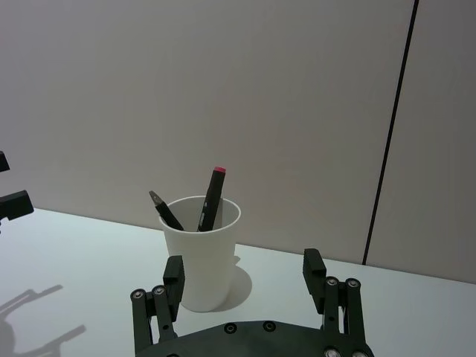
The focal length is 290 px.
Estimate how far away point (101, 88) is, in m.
0.432
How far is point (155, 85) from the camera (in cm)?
40.6
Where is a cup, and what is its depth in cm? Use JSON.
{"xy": [207, 252], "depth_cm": 28.9}
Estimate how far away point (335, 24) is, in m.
0.316
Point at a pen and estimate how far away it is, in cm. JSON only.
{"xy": [162, 208], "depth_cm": 30.9}
